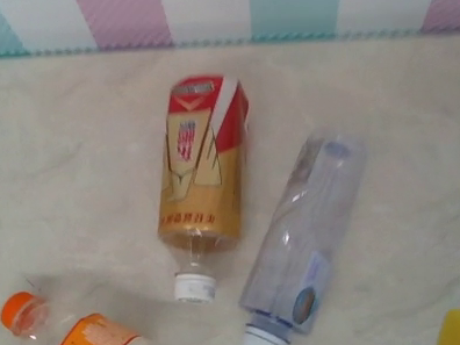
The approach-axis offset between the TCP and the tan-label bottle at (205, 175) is 237mm.
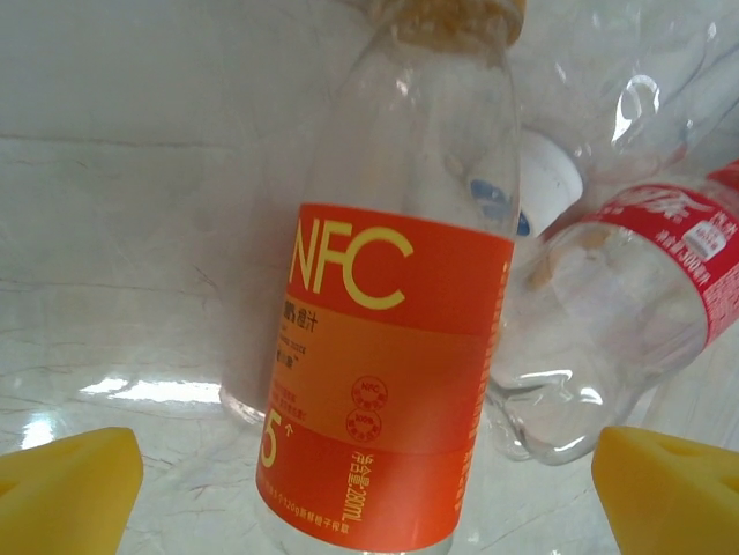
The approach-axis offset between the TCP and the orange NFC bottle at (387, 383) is 10mm.
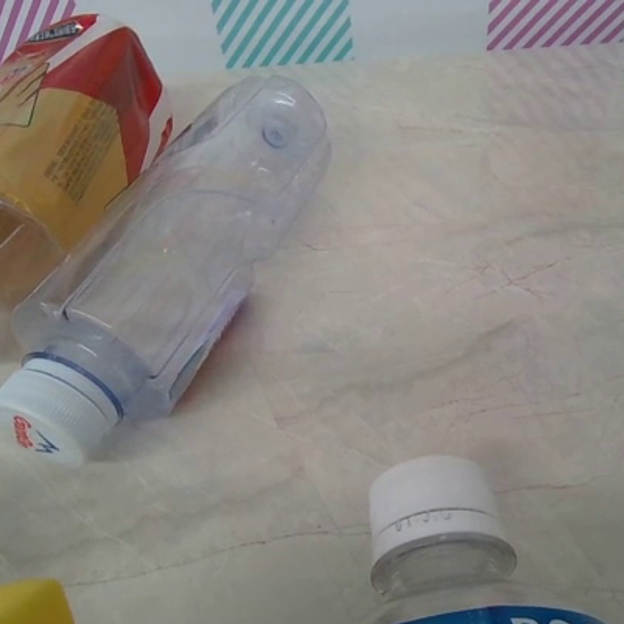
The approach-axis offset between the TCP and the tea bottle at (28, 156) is 171mm.
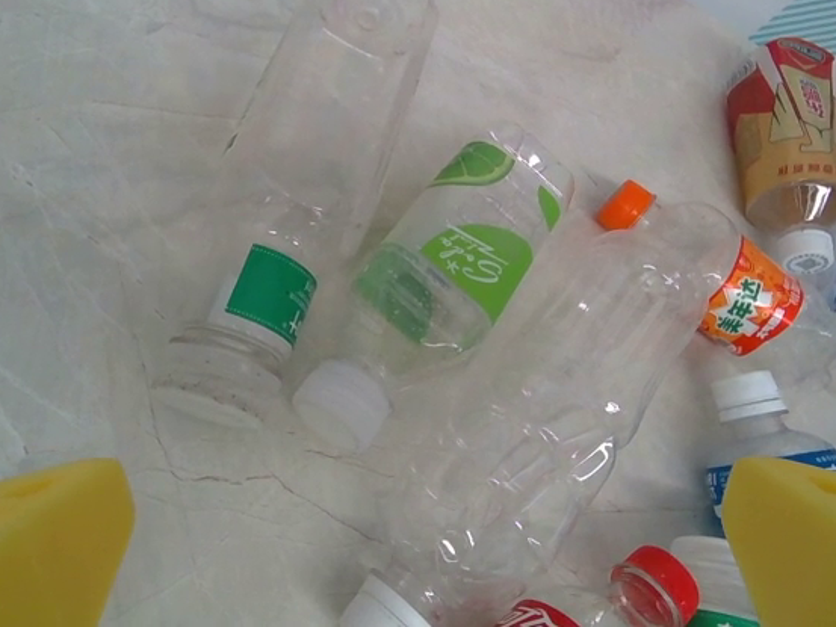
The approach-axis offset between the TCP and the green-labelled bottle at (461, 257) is 140mm.
